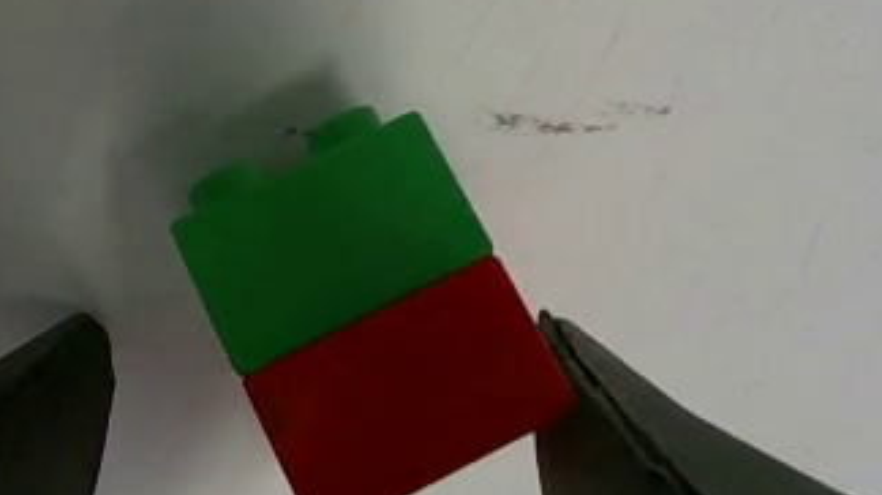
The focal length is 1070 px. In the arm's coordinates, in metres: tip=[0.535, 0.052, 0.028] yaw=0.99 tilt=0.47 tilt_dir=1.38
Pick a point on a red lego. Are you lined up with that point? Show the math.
Red lego: pixel (436, 379)
Spot straight below the gripper: (282, 275)
Offset right in the image ≈ 0.004 m
Offset up in the image ≈ 0.018 m (as if seen from straight overhead; perspective puts the point's pixel below the landing spot)
Image right, in the arm's axes = (cos(yaw), sin(yaw)) = (cos(0.99), sin(0.99)) = (0.549, 0.836)
Image up, in the arm's axes = (-sin(yaw), cos(yaw)) = (-0.836, 0.549)
Move = offset right * image right + offset up * image up = 0.004 * (0.549, 0.836) + 0.018 * (-0.836, 0.549) = (-0.013, 0.013) m
Goal = tip + move = (0.535, 0.052) + (-0.013, 0.013) = (0.522, 0.065) m
Length of the move = sqrt((-0.013)^2 + 0.013^2) = 0.018 m
Lined up (within 0.02 m)? 0.018 < 0.02, so yes
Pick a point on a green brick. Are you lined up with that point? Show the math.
Green brick: pixel (292, 254)
Spot straight below the gripper: (282, 275)
Offset right in the image ≈ -0.007 m
Offset up in the image ≈ 0.028 m
Image right, in the arm's axes = (cos(yaw), sin(yaw)) = (cos(0.99), sin(0.99)) = (0.549, 0.836)
Image up, in the arm's axes = (-sin(yaw), cos(yaw)) = (-0.836, 0.549)
Move = offset right * image right + offset up * image up = -0.007 * (0.549, 0.836) + 0.028 * (-0.836, 0.549) = (-0.027, 0.010) m
Goal = tip + move = (0.535, 0.052) + (-0.027, 0.010) = (0.508, 0.062) m
Length of the move = sqrt((-0.027)^2 + 0.010^2) = 0.029 m
Lined up (within 0.02 m)? 0.029 >= 0.02, so no
